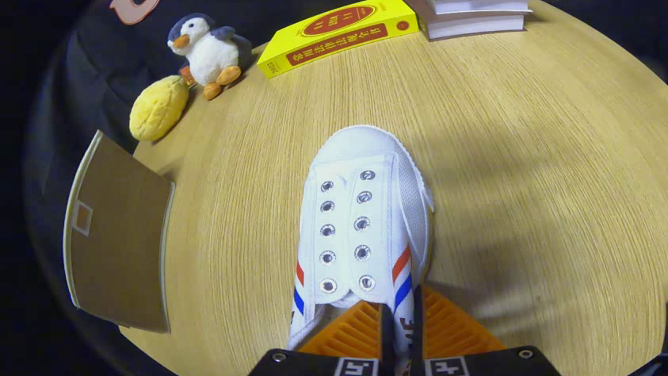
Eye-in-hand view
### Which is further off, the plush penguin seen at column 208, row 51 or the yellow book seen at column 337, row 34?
The plush penguin.

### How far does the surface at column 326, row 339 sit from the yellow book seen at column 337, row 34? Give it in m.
Approx. 0.406 m.

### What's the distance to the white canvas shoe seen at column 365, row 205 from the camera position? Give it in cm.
Approx. 15.1 cm.

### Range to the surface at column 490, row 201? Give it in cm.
Approx. 16.4 cm.

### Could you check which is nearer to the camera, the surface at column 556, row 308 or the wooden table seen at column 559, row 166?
The surface at column 556, row 308.

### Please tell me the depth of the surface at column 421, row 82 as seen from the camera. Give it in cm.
Approx. 25.0 cm.

